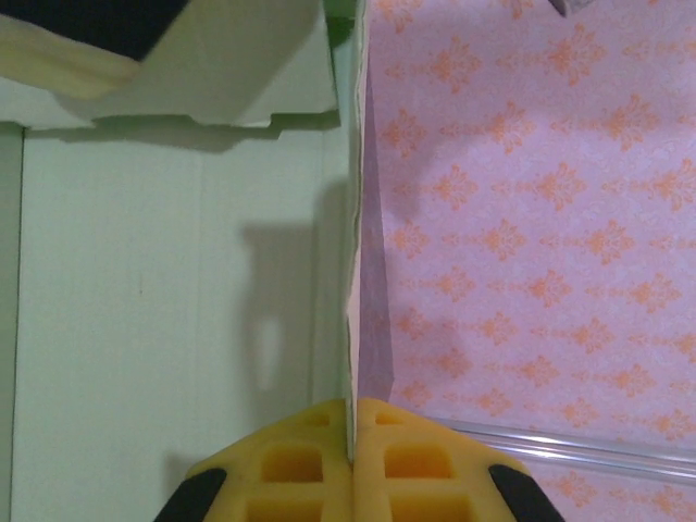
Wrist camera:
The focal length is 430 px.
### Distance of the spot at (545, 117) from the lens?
Estimated at 478 mm.

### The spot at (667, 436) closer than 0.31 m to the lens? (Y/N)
N

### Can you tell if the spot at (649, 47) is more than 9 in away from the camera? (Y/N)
Y

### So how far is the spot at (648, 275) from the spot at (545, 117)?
Looks like 241 mm.

